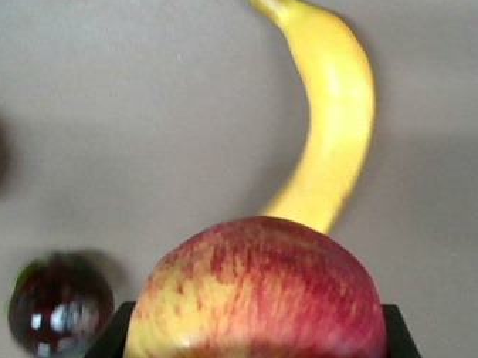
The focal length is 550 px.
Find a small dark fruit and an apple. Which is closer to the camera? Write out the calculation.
Small dark fruit: at (60, 304), depth ≈ 31.5 cm
Apple: at (256, 354), depth ≈ 12.1 cm
Compare the depths: 12.1 < 31.5
Closer to the camera: apple
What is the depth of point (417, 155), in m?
0.34
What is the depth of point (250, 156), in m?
0.34
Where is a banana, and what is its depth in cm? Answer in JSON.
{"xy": [325, 49], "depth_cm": 29.7}
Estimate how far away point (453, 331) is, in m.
0.37
